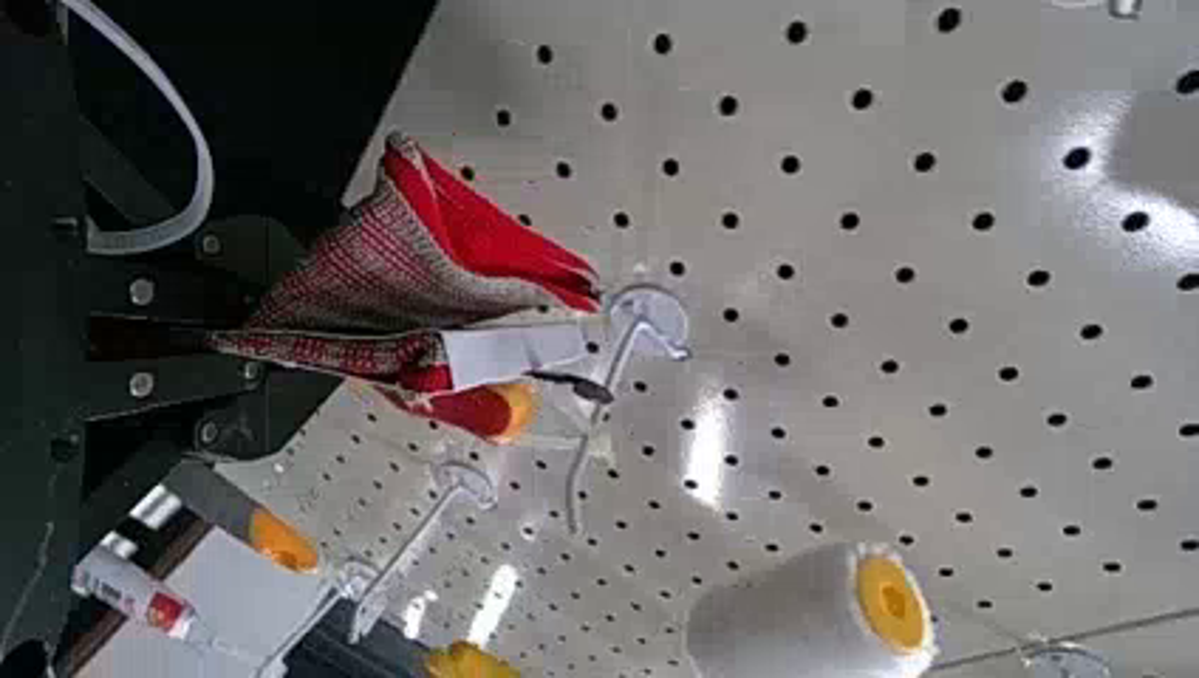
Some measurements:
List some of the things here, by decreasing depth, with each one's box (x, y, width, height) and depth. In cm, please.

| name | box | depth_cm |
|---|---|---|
| metal pegboard hook | [566, 285, 127, 249] | 26.3 |
| yellow object | [857, 557, 71, 96] | 18.6 |
| white paint roller | [687, 545, 249, 133] | 18.0 |

